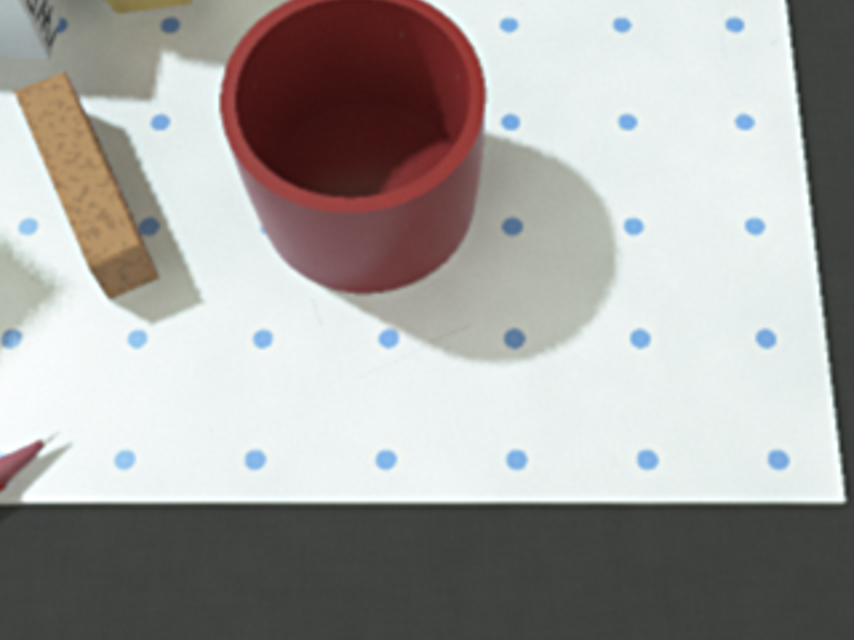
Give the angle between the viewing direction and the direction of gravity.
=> Roughly 23°
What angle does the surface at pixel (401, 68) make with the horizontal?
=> Roughly 88°
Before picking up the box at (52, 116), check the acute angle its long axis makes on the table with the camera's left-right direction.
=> Roughly 64°
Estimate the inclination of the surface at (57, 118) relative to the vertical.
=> Roughly 90°
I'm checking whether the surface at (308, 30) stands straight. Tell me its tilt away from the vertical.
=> Roughly 1°
